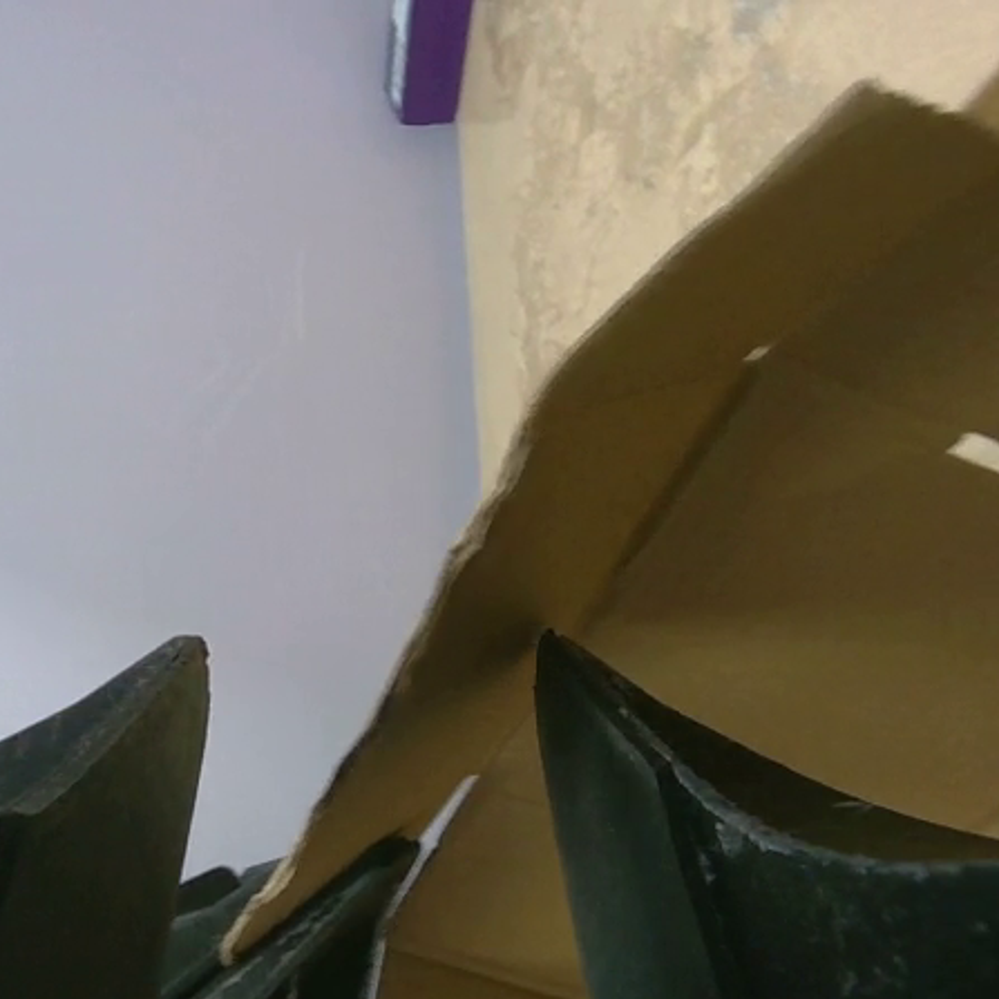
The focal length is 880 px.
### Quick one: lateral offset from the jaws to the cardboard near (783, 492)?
Roughly 2.6 inches to the right for the cardboard near (783, 492).

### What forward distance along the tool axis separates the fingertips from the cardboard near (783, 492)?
The cardboard near (783, 492) is 0.5 inches ahead.

